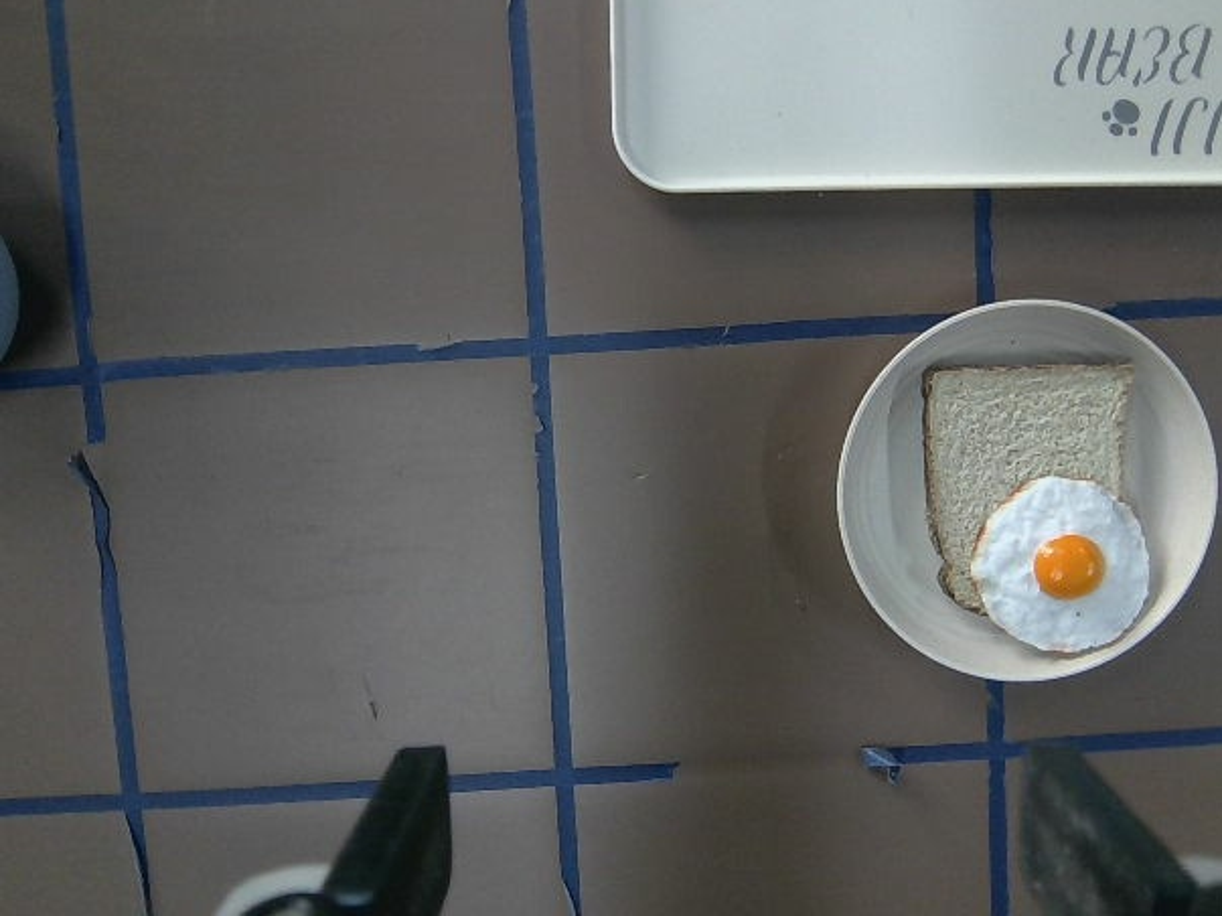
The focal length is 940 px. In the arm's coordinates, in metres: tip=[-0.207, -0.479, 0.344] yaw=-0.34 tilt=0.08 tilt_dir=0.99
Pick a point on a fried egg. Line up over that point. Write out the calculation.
Fried egg: pixel (1060, 556)
Where the gripper would land: (669, 518)
Gap right in the picture ≈ 0.200 m
Gap up in the picture ≈ -0.019 m
Picture right, in the arm's axes = (cos(yaw), sin(yaw)) = (cos(-0.34), sin(-0.34)) = (0.943, -0.333)
Picture up, in the arm's axes = (-sin(yaw), cos(yaw)) = (0.333, 0.943)
Move = gap right · picture right + gap up · picture up = 0.200 · (0.943, -0.333) + (-0.019) · (0.333, 0.943) = (0.182, -0.085) m
New position = tip + move = (-0.207, -0.479) + (0.182, -0.085) = (-0.025, -0.564) m
Distance to move = √(0.182² + (-0.085)²) = 0.201 m
Lined up to begin with (within 0.02 m)? 0.201 ≥ 0.02, so no
